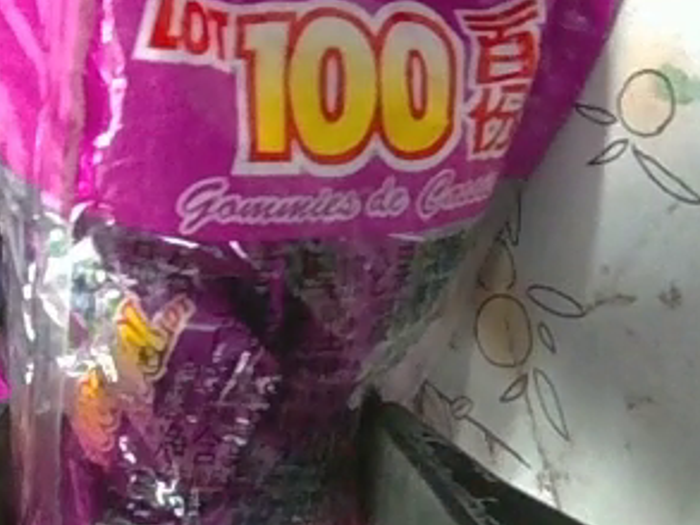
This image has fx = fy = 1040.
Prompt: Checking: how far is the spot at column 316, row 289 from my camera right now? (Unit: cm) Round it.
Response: 12 cm

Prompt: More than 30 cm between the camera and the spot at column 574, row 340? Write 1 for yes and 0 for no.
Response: 0

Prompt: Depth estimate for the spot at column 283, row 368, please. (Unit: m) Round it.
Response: 0.12 m

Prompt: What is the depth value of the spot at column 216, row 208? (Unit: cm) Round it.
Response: 11 cm

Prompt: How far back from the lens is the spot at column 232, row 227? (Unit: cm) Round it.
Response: 11 cm

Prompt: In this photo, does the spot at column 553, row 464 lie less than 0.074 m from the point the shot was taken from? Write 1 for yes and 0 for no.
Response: 0

